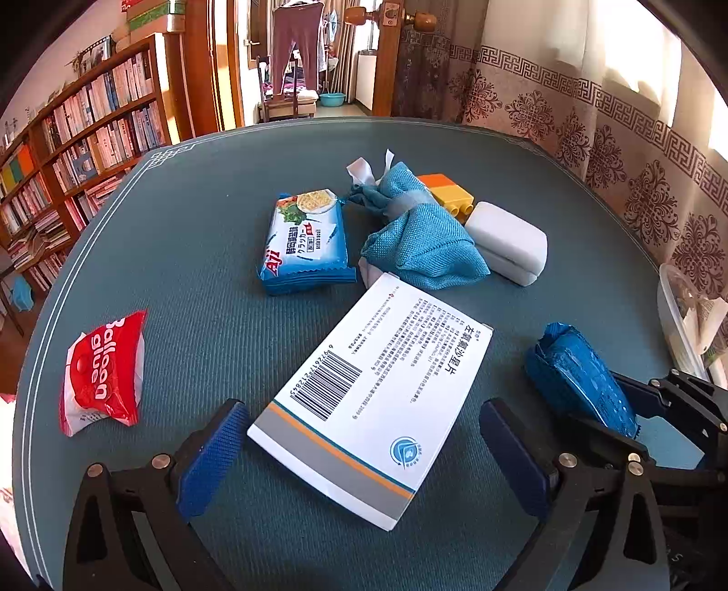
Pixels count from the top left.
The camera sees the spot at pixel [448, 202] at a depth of 17.4cm.
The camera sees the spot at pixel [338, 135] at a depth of 31.6cm.
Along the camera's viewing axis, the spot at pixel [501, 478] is 10.4cm out.
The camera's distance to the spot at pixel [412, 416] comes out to 10.1cm.
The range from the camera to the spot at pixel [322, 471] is 8.7cm.
